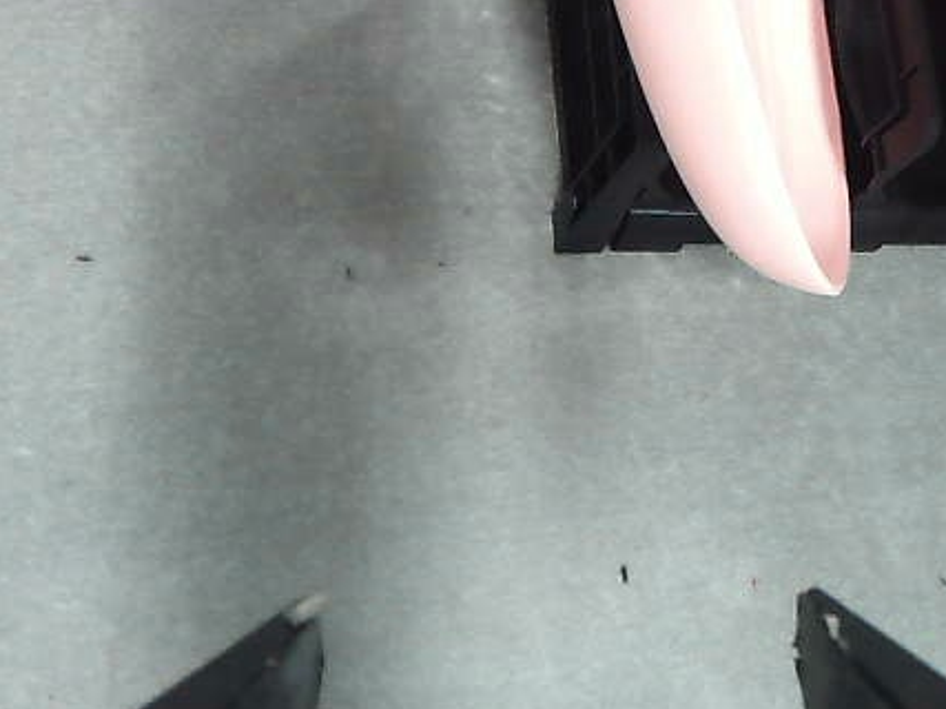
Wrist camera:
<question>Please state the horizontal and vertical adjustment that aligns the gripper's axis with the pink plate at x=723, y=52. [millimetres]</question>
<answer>30 mm to the right and 63 mm up</answer>
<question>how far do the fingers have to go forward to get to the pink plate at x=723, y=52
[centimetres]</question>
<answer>9.5 cm</answer>
